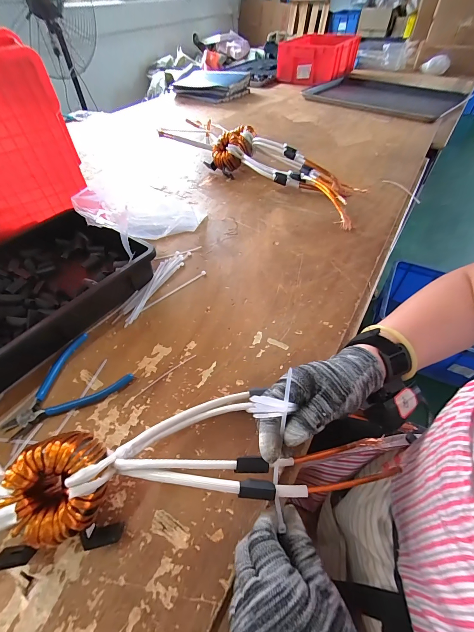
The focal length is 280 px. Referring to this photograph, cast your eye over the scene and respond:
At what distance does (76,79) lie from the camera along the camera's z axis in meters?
1.816

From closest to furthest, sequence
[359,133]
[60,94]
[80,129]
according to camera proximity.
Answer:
[359,133] → [80,129] → [60,94]

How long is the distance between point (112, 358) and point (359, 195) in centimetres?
63.3

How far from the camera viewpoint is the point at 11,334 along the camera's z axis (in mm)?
411

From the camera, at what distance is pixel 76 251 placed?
51.9 cm

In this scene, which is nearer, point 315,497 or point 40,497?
point 40,497

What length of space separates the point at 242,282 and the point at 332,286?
15.5cm

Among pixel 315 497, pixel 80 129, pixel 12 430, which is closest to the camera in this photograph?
pixel 12 430

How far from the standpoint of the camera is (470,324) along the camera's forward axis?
32.4cm

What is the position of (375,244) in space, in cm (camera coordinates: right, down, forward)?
(27.0, -14.0, 54.2)

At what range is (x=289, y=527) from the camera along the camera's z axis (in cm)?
23.9

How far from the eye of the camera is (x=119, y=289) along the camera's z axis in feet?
1.453

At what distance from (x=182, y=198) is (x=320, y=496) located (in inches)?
26.76

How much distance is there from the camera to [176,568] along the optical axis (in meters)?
0.252

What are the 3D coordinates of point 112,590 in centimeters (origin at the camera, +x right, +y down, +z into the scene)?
(-11.0, 24.2, 24.4)

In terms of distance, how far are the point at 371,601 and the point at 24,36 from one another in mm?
2725

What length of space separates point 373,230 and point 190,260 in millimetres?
381

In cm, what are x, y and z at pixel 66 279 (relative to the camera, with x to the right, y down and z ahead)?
(-30.7, -6.6, 49.8)

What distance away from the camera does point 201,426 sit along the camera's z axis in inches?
13.10

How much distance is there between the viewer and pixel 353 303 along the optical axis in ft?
1.485

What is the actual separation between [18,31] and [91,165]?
1.696 meters

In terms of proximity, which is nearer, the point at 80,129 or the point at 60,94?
the point at 80,129

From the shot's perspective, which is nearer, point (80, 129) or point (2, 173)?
point (2, 173)
